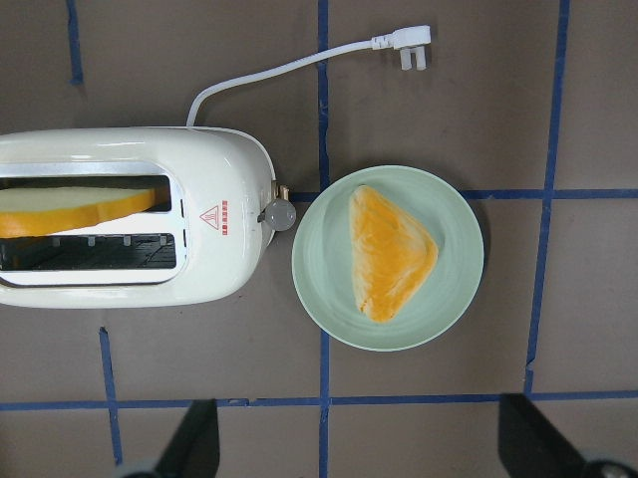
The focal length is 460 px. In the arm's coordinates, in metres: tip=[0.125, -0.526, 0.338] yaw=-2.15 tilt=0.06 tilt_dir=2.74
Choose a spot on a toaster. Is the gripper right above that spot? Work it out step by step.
Toaster: at (191, 249)
Spot straight below the gripper: (329, 244)
Gap right in the image ≈ -0.103 m
Gap up in the image ≈ 0.026 m
Image right, in the arm's axes = (cos(yaw), sin(yaw)) = (cos(-2.15), sin(-2.15)) = (-0.547, -0.837)
Image up, in the arm's axes = (-sin(yaw), cos(yaw)) = (0.837, -0.547)
Move = gap right · image right + gap up · image up = -0.103 · (-0.547, -0.837) + 0.026 · (0.837, -0.547) = (0.078, 0.072) m
Target = tip + move = (0.125, -0.526) + (0.078, 0.072) = (0.203, -0.454) m
Length of the move = √(0.078² + 0.072²) = 0.106 m
Lined up (within 0.02 m)? 0.106 ≥ 0.02, so no
